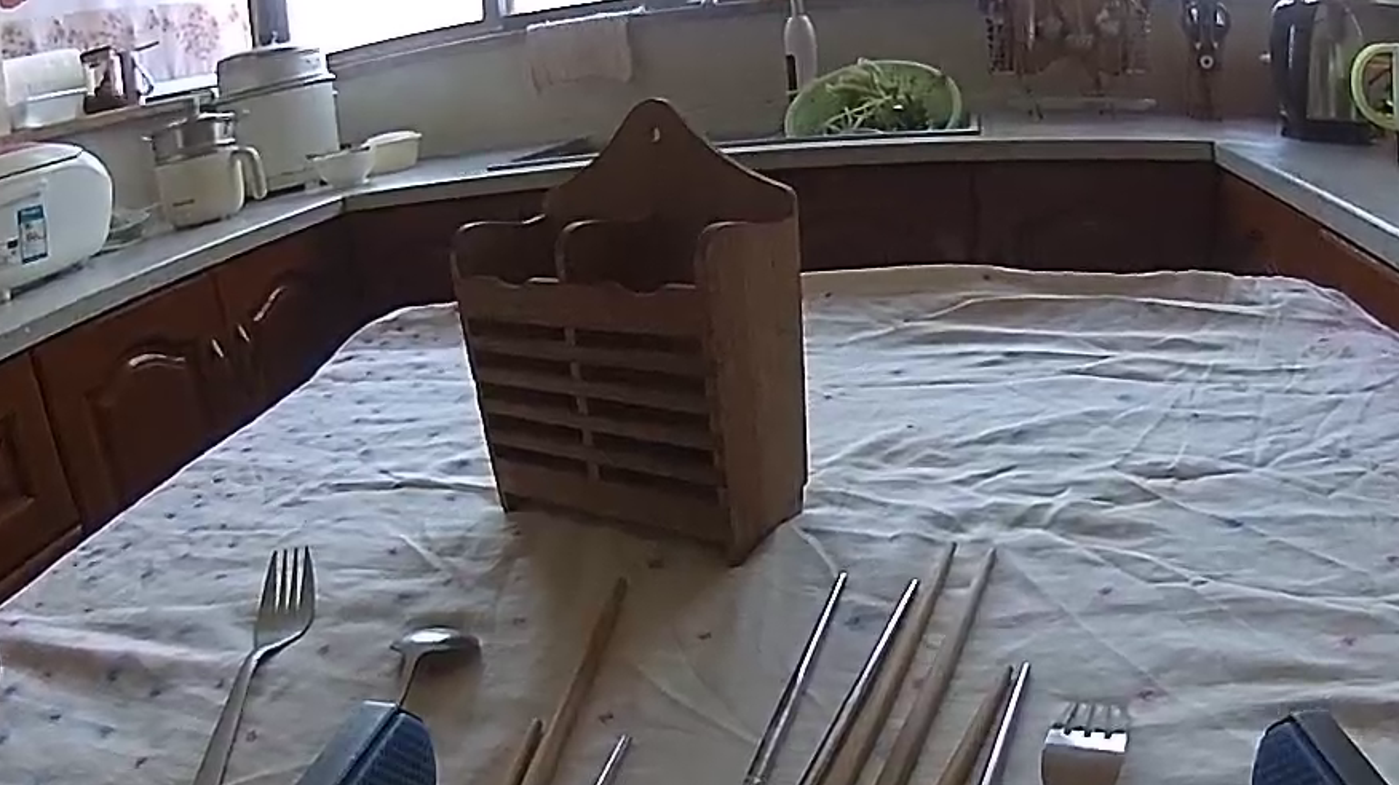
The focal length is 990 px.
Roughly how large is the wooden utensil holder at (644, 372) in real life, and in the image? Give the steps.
True span ≈ 19.0 cm
Edges: (622, 119), (636, 534)
Apparent span = sqrt((636 - 622)^2 + (534 - 119)^2) = 415 px
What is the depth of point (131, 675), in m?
0.324
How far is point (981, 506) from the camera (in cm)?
43.5
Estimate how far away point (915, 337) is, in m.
0.660
